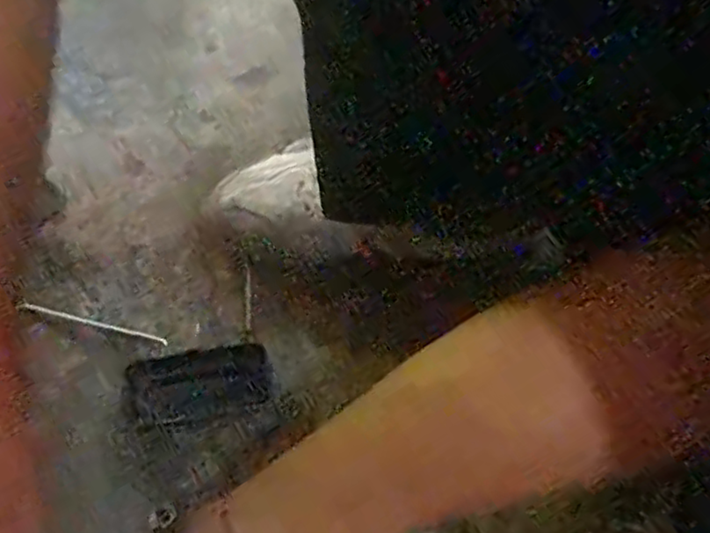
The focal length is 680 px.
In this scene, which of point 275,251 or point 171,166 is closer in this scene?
point 275,251

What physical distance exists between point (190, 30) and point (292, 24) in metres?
0.106

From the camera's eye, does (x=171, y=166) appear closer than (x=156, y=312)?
No

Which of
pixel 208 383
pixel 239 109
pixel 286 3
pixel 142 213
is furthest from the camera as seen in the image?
pixel 286 3

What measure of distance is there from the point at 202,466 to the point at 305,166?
0.251 m

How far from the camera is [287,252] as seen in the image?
54.0 cm

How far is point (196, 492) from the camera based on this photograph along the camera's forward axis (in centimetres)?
48.2

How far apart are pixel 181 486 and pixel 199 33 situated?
0.448 metres

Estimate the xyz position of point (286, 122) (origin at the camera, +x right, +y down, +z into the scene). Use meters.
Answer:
(-0.063, -0.136, 0.638)

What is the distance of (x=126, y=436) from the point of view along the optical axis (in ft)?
1.579

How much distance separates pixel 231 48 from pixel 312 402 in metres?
0.373

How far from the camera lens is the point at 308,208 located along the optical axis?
0.537m

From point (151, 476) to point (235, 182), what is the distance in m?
0.243

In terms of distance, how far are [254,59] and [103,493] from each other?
434 mm

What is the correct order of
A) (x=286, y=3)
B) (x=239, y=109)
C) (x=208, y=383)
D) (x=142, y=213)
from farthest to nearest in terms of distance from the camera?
(x=286, y=3) → (x=239, y=109) → (x=142, y=213) → (x=208, y=383)

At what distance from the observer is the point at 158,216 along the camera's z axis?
58.2 centimetres

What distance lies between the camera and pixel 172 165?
1.989ft

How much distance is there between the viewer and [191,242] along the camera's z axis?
1.889 feet

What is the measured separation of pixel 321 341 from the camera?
20.82 inches

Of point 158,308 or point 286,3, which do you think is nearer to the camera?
point 158,308

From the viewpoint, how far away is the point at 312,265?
21.11 inches

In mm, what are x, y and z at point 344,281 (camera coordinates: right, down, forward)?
(-8, 12, 531)

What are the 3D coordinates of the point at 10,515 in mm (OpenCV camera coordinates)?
(-231, 170, 433)
